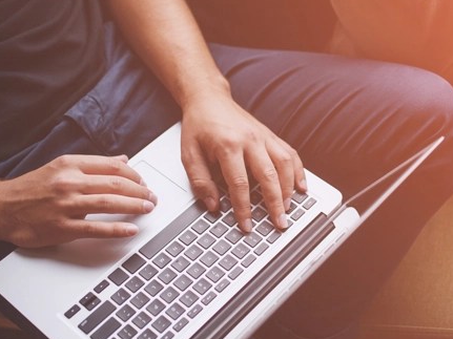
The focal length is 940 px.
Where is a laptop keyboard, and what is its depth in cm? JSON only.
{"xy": [176, 281], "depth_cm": 100.8}
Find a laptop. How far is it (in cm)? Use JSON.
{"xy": [179, 278], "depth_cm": 101.0}
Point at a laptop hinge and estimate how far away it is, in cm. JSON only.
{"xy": [243, 303], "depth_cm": 98.9}
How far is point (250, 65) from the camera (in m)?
1.21
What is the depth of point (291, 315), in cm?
113.3
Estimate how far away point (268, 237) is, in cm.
104.1
